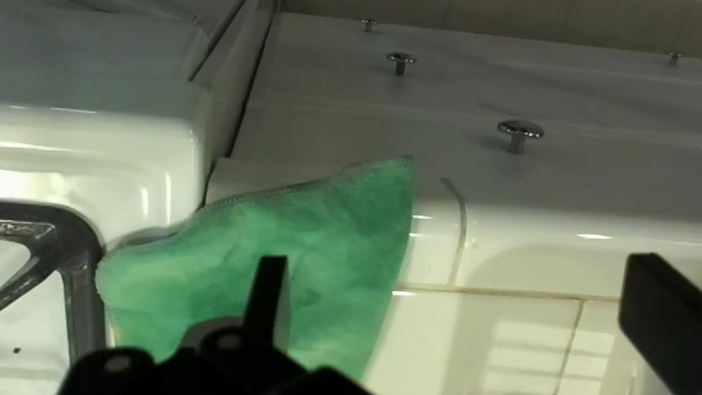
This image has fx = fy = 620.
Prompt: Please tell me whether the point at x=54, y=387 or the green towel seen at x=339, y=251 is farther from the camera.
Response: the point at x=54, y=387

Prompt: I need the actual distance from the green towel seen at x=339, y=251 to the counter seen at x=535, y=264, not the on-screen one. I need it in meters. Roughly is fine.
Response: 0.10 meters

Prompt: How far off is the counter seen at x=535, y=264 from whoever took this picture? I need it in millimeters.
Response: 309 millimeters

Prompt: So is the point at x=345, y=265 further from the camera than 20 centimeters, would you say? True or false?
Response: true

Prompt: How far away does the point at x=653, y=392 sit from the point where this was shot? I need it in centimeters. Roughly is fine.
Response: 33 centimeters

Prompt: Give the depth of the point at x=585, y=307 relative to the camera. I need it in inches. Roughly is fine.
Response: 13 inches

